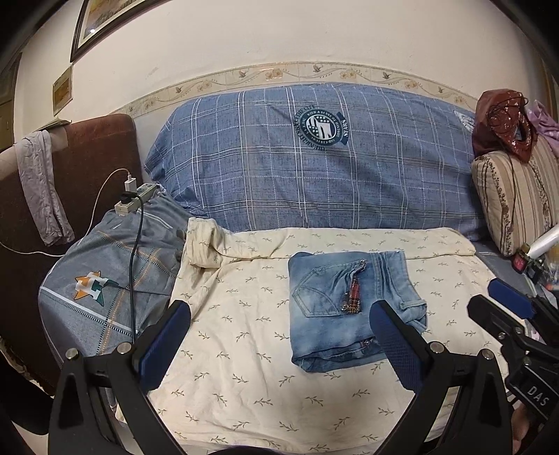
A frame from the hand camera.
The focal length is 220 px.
Of the two, the cream sheet at pixel <245, 350> and pixel <343, 125>, which one is farther back? pixel <343, 125>
Distance of the blue plaid backrest at pixel <314, 165> from camera < 14 in? no
Depth estimate for pixel <358, 342>, please. In inches, please. Just the number. 10
Out of pixel <178, 266> and pixel <242, 249>, which one is the farther away? pixel <242, 249>
